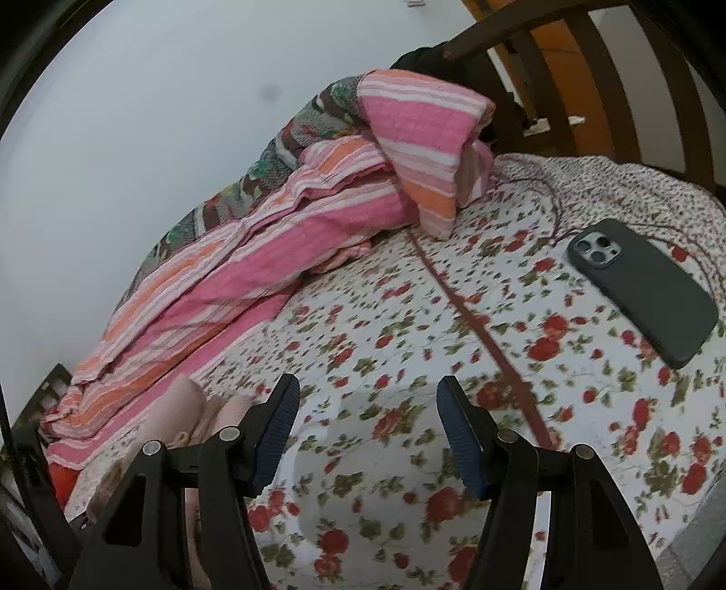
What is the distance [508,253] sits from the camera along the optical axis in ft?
0.857

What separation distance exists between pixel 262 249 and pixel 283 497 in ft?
1.342

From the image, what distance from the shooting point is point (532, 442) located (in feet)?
0.388

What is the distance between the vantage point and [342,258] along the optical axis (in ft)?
1.636

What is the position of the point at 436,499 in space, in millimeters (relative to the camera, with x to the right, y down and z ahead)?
(35, 98, 116)

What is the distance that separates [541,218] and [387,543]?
0.333 meters

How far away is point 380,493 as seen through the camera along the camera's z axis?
0.130m

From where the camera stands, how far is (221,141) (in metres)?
0.557

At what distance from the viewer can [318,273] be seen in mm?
543

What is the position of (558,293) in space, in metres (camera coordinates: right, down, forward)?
(0.146, -0.012, 0.179)

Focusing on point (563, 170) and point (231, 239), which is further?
point (231, 239)

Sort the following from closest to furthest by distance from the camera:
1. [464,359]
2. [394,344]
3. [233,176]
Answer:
1. [464,359]
2. [394,344]
3. [233,176]

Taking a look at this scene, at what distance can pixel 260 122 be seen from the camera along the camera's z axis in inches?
22.01

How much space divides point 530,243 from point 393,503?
0.854 feet

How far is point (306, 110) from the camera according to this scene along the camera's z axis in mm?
463

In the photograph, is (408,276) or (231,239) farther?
(231,239)

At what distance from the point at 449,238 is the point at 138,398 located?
0.807 meters

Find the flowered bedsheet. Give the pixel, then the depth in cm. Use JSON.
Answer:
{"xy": [409, 318], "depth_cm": 26.4}
